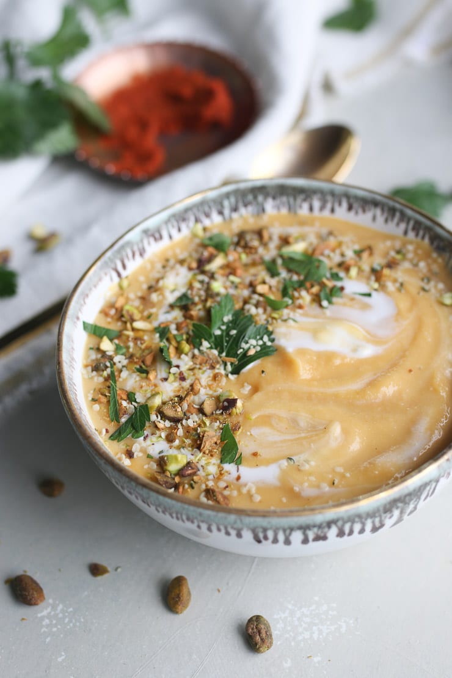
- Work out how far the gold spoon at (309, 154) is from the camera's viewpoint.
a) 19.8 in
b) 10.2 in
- a
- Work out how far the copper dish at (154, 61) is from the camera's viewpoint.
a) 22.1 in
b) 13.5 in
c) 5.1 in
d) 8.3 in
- a
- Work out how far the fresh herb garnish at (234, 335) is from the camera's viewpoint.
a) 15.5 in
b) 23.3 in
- a
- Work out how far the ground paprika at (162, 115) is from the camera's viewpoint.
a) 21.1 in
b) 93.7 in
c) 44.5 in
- a
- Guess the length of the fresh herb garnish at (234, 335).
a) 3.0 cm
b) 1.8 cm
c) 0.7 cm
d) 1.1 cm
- a
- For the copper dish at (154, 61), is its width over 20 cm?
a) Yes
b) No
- b
